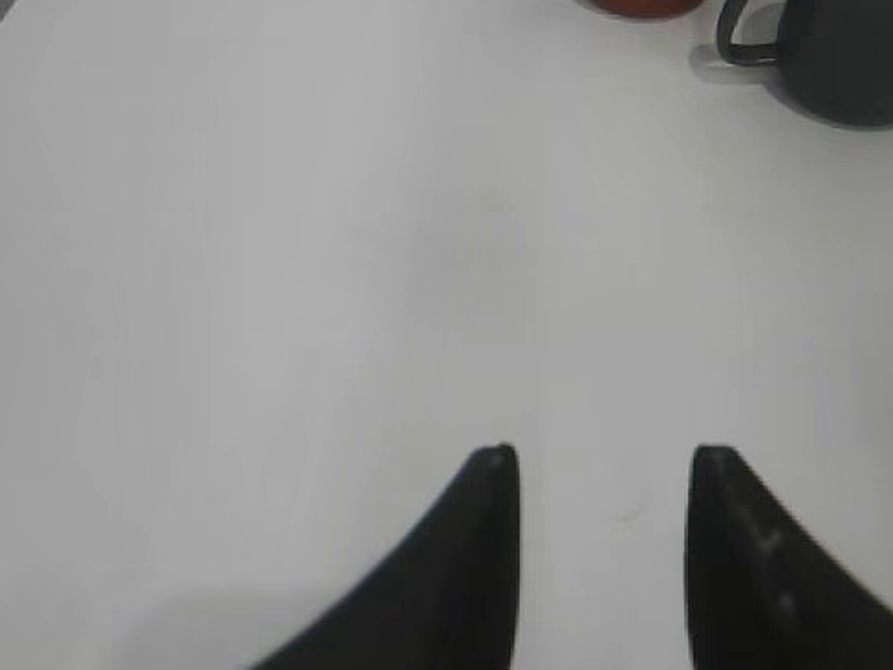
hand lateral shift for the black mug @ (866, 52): 12.8cm to the right
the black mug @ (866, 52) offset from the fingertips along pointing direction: 32.8cm
